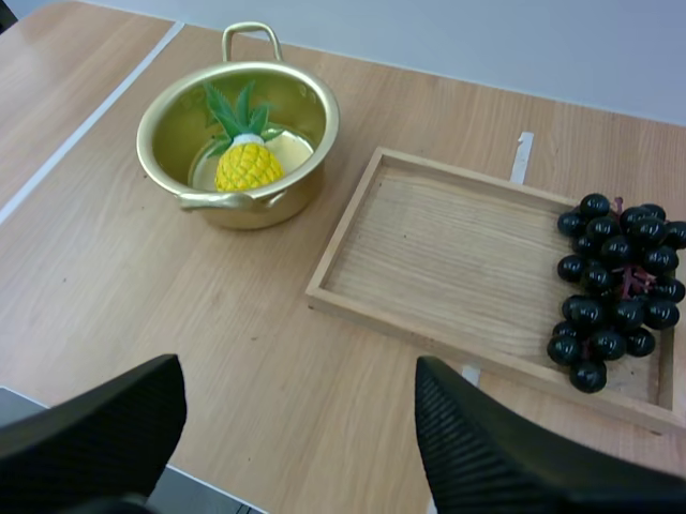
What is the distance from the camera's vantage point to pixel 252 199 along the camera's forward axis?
296 millimetres

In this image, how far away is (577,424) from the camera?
0.915 feet

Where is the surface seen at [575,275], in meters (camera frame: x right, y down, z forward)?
(0.167, 0.011, 0.301)

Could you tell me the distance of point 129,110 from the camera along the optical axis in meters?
0.455

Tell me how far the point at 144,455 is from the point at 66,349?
0.285m

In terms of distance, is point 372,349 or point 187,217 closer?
point 372,349

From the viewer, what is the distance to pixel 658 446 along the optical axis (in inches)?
10.65

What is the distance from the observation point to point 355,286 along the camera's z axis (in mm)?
328

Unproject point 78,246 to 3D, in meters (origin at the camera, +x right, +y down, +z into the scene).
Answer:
(-0.238, -0.013, 0.367)

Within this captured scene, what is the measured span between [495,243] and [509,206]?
42 millimetres

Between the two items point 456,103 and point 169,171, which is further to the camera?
point 456,103

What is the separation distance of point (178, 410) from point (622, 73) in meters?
0.468

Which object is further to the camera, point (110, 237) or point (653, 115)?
point (653, 115)

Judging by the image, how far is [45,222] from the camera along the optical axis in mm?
383

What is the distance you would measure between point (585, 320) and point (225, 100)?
1.146 feet

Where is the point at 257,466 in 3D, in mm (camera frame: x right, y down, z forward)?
(-58, 137, 274)

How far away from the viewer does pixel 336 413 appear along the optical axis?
28.9cm

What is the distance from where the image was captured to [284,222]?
372 mm

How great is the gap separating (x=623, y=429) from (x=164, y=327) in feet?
1.111

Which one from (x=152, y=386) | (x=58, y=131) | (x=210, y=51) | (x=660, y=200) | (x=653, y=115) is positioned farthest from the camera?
(x=210, y=51)

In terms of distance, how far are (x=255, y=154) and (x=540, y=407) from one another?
0.287 m

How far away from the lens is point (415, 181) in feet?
1.238

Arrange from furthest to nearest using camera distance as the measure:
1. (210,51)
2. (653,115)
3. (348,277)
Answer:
1. (210,51)
2. (653,115)
3. (348,277)
